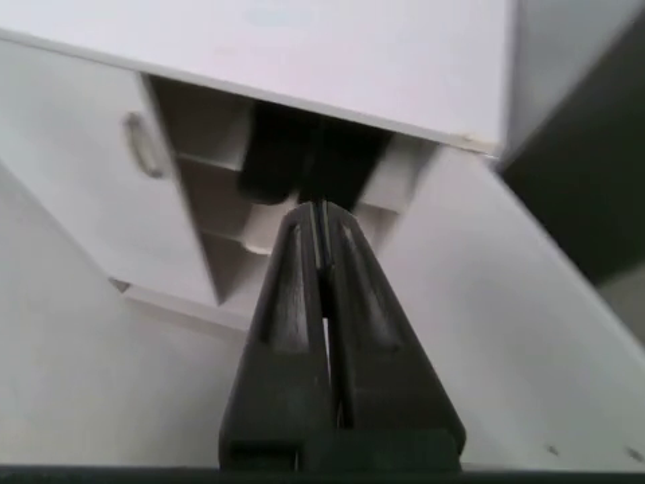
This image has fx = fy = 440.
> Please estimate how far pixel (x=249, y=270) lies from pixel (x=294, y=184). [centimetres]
46.3
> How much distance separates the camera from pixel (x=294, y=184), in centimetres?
57.1
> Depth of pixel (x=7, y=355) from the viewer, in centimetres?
99.1
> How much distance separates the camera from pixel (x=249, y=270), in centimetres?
99.2
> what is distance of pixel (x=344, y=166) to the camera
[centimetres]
55.9
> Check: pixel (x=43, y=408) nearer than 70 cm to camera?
No
